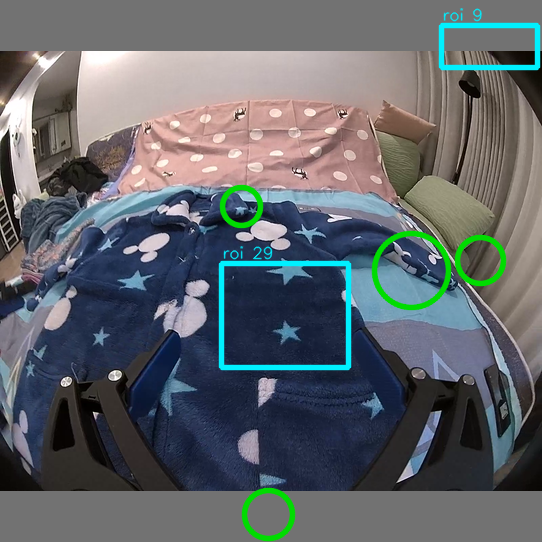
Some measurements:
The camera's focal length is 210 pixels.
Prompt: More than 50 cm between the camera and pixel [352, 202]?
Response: yes

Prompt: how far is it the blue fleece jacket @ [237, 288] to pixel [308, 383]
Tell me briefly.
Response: Measured in 3D, the distance from the blue fleece jacket @ [237, 288] to pixel [308, 383] is 13.3 cm.

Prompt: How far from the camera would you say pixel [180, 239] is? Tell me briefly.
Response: Seen from the camera, pixel [180, 239] lies at a depth of 32.9 cm.

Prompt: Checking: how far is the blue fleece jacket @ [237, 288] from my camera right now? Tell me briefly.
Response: Seen from the camera, the blue fleece jacket @ [237, 288] lies at a depth of 23.8 cm.

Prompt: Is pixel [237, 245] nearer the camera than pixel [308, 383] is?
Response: no

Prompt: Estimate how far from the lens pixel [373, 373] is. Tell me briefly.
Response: Relative to the camera, pixel [373, 373] sits at a depth of 8.0 cm.

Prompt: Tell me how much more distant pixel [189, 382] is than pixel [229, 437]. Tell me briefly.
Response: The depth of pixel [189, 382] exceeds that of pixel [229, 437] by 3.4 cm.

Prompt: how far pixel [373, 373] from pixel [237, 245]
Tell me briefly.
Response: Pixel [237, 245] lies at a distance from pixel [373, 373] of about 26.9 cm.

